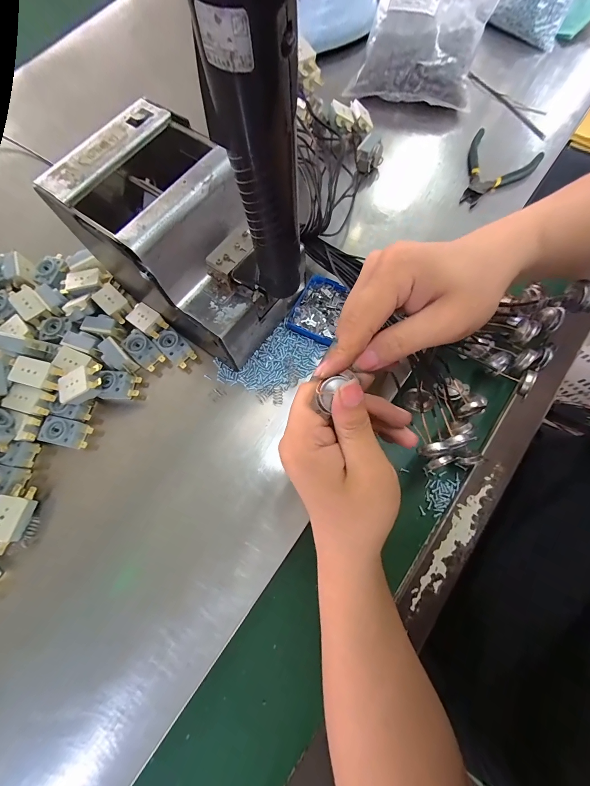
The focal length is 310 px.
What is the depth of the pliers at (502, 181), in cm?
40.0
